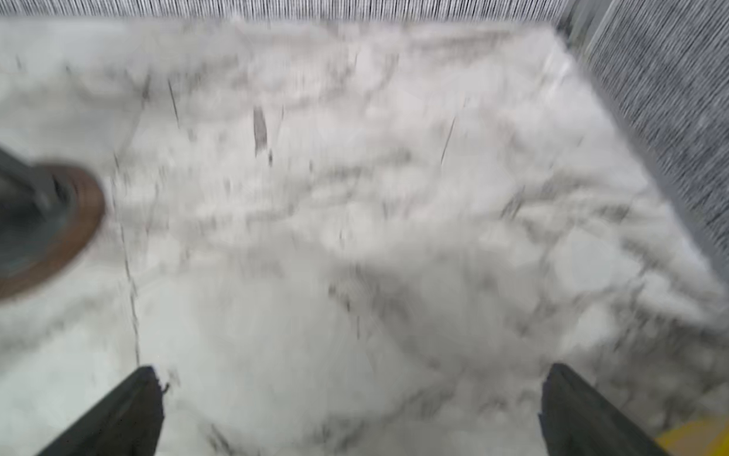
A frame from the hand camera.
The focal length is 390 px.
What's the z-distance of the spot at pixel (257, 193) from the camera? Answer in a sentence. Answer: The spot at pixel (257, 193) appears at a camera distance of 271 millimetres.
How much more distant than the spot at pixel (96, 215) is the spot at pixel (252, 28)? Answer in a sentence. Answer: The spot at pixel (252, 28) sits deeper in the scene than the spot at pixel (96, 215), by 132 millimetres.
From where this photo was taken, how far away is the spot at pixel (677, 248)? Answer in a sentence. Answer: The distance from the camera to the spot at pixel (677, 248) is 269 millimetres.
